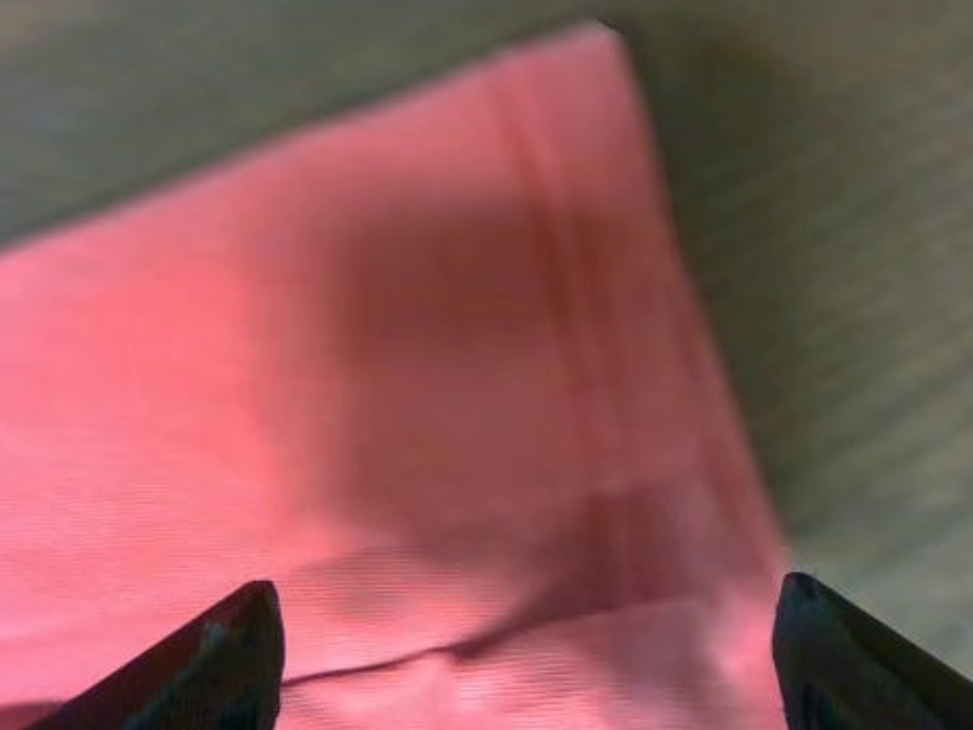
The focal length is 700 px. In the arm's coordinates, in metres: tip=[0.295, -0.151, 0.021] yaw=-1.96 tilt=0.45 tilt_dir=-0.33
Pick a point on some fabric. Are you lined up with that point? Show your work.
Fabric: pixel (338, 376)
Where the gripper would land: (528, 574)
Gap right in the picture ≈ -0.035 m
Gap up in the picture ≈ 0.036 m
Picture right, in the arm's axes = (cos(yaw), sin(yaw)) = (cos(-1.96), sin(-1.96)) = (-0.379, -0.925)
Picture up, in the arm's axes = (-sin(yaw), cos(yaw)) = (0.925, -0.379)
Move = gap right × picture right + gap up × picture up = -0.035 × (-0.379, -0.925) + 0.036 × (0.925, -0.379) = (0.047, 0.019) m
Goal = tip + move = (0.295, -0.151) + (0.047, 0.019) = (0.342, -0.132) m
Length of the move = √(0.047² + 0.019²) = 0.051 m
Lined up (within 0.02 m)? 0.051 ≥ 0.02, so no
